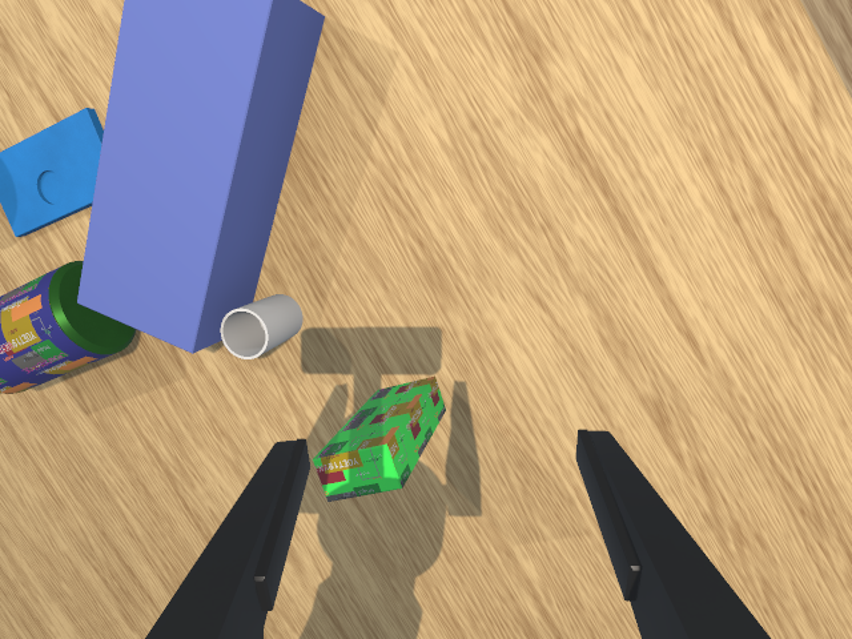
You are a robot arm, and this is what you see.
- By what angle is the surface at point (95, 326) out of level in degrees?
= 90
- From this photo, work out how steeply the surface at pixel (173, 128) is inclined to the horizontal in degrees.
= 0
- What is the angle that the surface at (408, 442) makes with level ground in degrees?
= 90
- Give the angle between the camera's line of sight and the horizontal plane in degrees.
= 71
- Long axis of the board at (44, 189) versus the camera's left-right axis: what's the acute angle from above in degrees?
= 20
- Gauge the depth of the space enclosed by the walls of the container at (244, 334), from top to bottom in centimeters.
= 5
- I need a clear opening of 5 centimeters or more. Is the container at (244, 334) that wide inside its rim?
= No
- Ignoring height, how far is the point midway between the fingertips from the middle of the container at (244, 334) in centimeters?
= 19
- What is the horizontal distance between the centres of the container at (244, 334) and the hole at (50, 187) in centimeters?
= 21
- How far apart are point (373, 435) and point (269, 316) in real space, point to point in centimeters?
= 12
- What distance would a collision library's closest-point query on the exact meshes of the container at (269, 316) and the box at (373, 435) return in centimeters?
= 7
